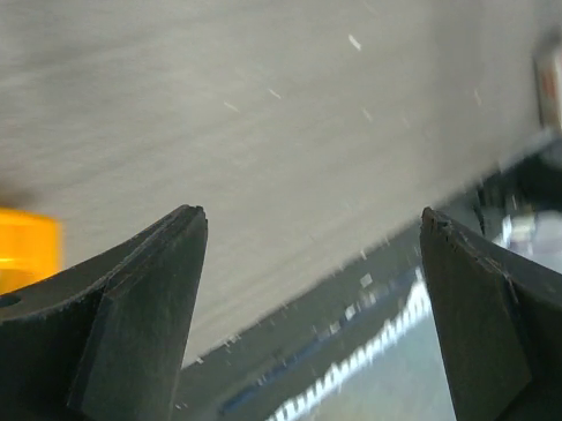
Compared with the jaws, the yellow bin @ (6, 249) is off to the left.
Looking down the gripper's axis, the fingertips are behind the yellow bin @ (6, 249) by 0.6in.
